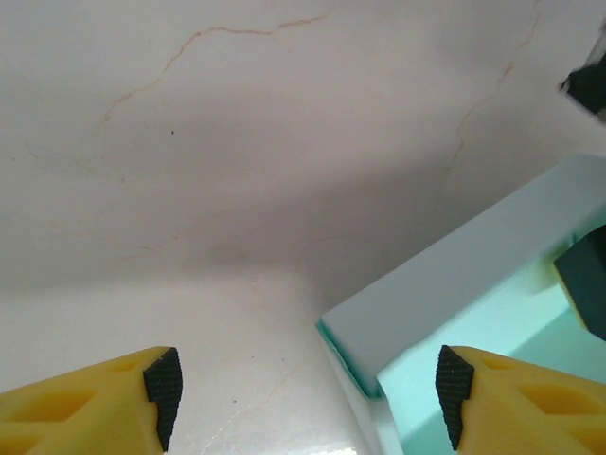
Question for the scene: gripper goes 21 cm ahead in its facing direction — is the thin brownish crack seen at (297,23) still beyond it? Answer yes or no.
No
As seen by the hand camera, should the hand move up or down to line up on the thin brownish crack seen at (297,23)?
The answer is up.
